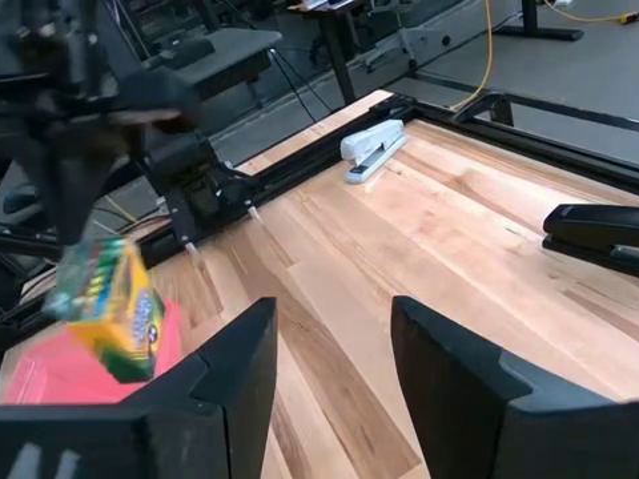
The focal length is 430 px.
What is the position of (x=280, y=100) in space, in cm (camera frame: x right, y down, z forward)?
(-33.4, -117.4, 363.0)

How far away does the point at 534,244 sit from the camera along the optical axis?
1.405ft

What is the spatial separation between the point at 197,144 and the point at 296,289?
255mm

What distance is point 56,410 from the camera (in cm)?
3.4

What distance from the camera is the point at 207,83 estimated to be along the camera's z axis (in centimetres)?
94.3

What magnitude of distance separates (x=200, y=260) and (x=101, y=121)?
14.35 inches

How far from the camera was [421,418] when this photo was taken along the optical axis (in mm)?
89

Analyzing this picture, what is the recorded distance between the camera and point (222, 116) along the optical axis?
11.247 feet

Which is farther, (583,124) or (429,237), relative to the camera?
(583,124)

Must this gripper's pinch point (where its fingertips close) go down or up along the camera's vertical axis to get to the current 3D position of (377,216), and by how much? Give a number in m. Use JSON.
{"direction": "up", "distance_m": 0.048}

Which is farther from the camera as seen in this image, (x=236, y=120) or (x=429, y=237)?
(x=236, y=120)

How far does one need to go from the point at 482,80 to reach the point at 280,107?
1.613 meters

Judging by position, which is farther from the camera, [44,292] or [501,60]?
[501,60]

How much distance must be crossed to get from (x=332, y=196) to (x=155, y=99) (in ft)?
1.235

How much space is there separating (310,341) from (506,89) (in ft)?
8.770

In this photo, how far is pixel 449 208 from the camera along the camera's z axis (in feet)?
1.686

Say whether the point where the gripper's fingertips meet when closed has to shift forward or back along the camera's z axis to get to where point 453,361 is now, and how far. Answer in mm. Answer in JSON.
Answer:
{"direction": "back", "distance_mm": 35}

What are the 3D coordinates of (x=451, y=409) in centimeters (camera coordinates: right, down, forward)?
(2.3, 2.9, 7.6)

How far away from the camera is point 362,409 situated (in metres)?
0.352

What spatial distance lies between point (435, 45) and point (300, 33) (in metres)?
1.108

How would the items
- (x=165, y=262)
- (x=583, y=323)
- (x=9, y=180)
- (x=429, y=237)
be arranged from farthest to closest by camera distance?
(x=9, y=180), (x=165, y=262), (x=429, y=237), (x=583, y=323)

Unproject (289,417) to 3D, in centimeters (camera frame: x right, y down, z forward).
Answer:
(-2.6, 15.2, 36.8)

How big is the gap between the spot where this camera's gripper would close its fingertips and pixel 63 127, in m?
0.237

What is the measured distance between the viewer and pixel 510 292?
0.393 metres

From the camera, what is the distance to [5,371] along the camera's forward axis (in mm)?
555

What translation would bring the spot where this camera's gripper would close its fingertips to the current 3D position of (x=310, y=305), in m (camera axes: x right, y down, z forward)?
(-0.015, 0.052, 0.356)

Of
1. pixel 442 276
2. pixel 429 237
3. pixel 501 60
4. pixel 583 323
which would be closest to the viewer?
pixel 583 323
